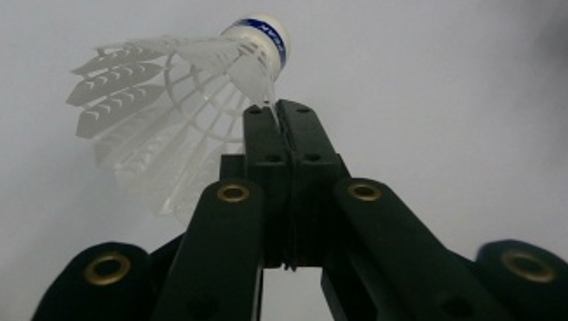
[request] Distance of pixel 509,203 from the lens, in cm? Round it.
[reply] 26 cm, roughly.
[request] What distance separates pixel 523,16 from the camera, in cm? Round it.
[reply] Roughly 31 cm from the viewpoint.
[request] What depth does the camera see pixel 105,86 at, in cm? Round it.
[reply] About 14 cm from the camera.
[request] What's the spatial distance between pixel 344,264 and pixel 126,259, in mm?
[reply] Roughly 42 mm in a straight line.
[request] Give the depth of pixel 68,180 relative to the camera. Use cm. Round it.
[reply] 19 cm.
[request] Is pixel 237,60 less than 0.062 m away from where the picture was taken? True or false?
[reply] False
